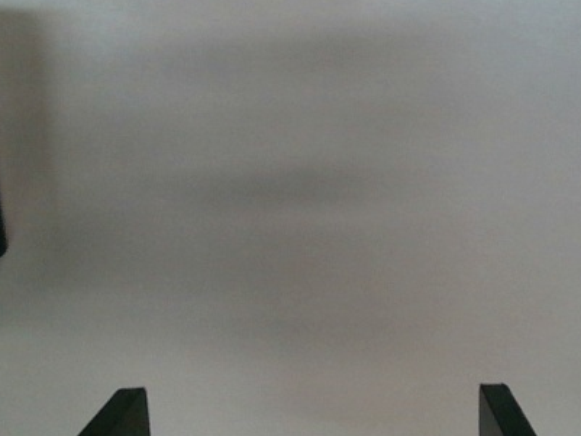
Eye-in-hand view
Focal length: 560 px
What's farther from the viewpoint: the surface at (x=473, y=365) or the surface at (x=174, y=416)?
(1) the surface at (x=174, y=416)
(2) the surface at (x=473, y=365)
(1) the surface at (x=174, y=416)
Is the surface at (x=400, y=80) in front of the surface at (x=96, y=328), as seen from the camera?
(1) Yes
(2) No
(1) Yes
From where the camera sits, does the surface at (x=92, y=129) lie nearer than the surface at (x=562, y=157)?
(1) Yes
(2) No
(2) No
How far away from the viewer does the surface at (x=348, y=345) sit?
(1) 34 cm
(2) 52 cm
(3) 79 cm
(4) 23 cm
(2) 52 cm
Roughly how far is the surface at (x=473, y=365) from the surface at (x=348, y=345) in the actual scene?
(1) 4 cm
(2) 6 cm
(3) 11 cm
(3) 11 cm
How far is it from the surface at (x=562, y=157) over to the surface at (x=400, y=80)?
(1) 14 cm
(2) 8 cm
(1) 14 cm
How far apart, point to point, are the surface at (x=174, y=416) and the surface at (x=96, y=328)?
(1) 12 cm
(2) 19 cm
(1) 12 cm
